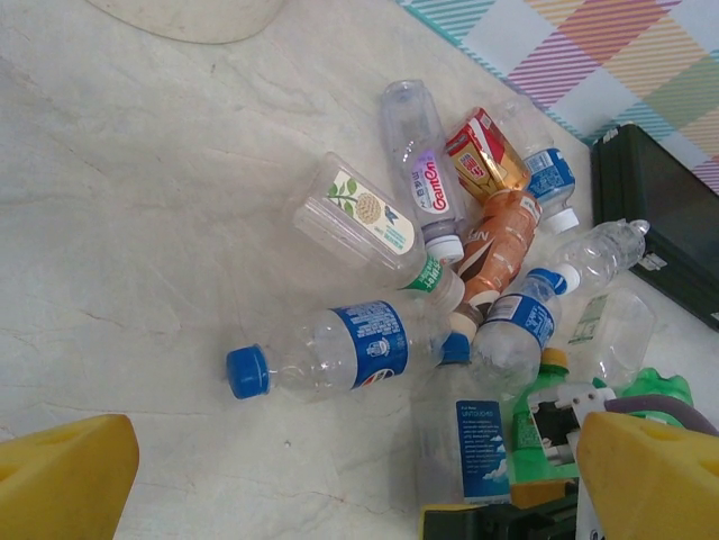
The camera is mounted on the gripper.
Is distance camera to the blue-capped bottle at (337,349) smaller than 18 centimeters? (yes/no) No
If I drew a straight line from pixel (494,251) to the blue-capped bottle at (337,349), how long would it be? The actual distance between pixel (494,251) and the blue-capped bottle at (337,349) is close to 19.0 centimeters.
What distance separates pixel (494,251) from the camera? Pixel (494,251) sits 39.2 centimeters from the camera.
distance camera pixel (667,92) The depth of pixel (667,92) is 61.8 centimeters.
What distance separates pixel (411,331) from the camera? Seen from the camera, pixel (411,331) lies at a depth of 30.5 centimeters.
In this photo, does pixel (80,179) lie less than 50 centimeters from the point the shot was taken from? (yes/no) Yes
